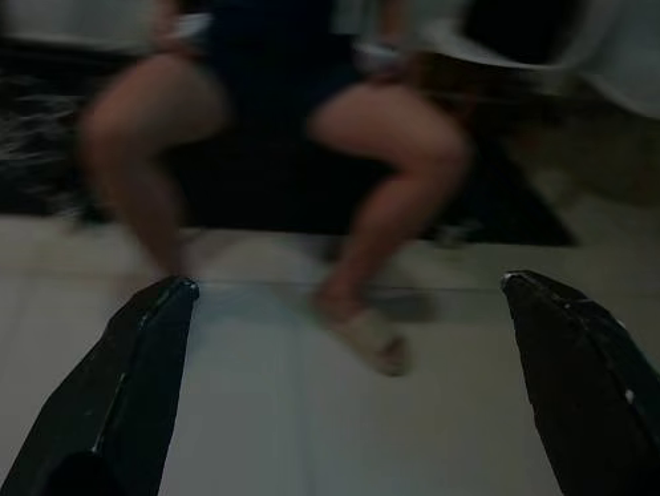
Question: quick q: point (351, 40) under 20 inches from the cam? Yes or no?
Answer: no

Question: What's the camera depth reading for point (153, 173)?
Answer: ~33.5 inches

Question: What's the distance between point (351, 40) and point (396, 103)?
Answer: ~6.9 inches

Question: how much deeper in the frame is point (371, 399) than point (586, 371)
Answer: ~37.6 inches

Question: Looking at this photo, is point (241, 335) farther from the camera than point (396, 103)? Yes or no?
Answer: yes

Question: How far is it from point (153, 173) over to point (295, 315)?
Answer: ~17.8 inches

Question: Find the distance between point (241, 335) and point (371, 399).
Answer: ~11.0 inches

Question: Depth reading at point (295, 315)?
Answer: ~45.6 inches

